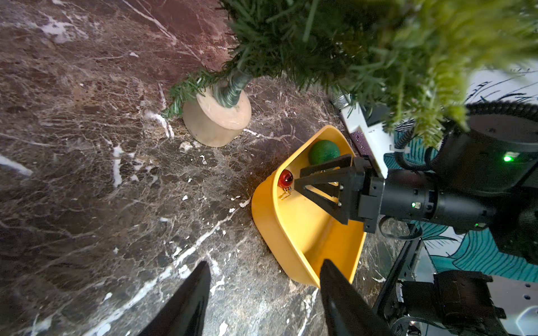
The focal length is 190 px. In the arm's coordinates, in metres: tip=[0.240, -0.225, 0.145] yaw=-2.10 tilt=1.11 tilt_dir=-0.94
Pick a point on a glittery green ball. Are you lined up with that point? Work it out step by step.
Glittery green ball: at (322, 151)
Where the gripper would land, going straight down: (182, 271)
Gap right in the picture ~ 0.188 m
Gap up in the picture ~ 0.171 m
Picture right, in the arm's axes = (cos(yaw), sin(yaw)) = (cos(-2.10), sin(-2.10)) = (-0.505, -0.863)
Picture up, in the arm's axes = (-sin(yaw), cos(yaw)) = (0.863, -0.505)
Move = gap right * picture right + gap up * picture up = 0.188 * (-0.505, -0.863) + 0.171 * (0.863, -0.505) = (0.053, -0.249) m
Goal = tip + move = (0.240, -0.225) + (0.053, -0.249) = (0.293, -0.474) m
Length of the move = sqrt(0.053**2 + (-0.249)**2) = 0.255 m
Lined up (within 0.02 m)? 0.255 >= 0.02, so no
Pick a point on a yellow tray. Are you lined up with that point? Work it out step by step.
Yellow tray: at (271, 209)
Where the gripper would land, going straight down: (182, 271)
Gap right in the picture ~ 0.062 m
Gap up in the picture ~ 0.055 m
Picture right, in the arm's axes = (cos(yaw), sin(yaw)) = (cos(-2.10), sin(-2.10)) = (-0.505, -0.863)
Picture up, in the arm's axes = (-sin(yaw), cos(yaw)) = (0.863, -0.505)
Move = gap right * picture right + gap up * picture up = 0.062 * (-0.505, -0.863) + 0.055 * (0.863, -0.505) = (0.016, -0.081) m
Goal = tip + move = (0.240, -0.225) + (0.016, -0.081) = (0.256, -0.306) m
Length of the move = sqrt(0.016**2 + (-0.081)**2) = 0.083 m
Lined up (within 0.02 m)? 0.083 >= 0.02, so no
